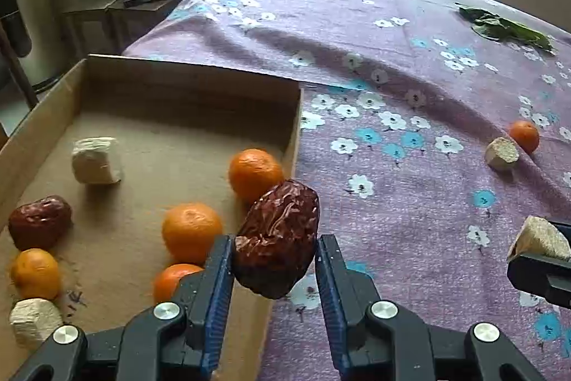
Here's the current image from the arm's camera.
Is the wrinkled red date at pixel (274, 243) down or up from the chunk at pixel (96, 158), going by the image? down
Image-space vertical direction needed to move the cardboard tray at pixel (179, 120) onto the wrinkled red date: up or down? down
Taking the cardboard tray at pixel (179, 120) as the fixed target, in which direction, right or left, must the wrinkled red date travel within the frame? left
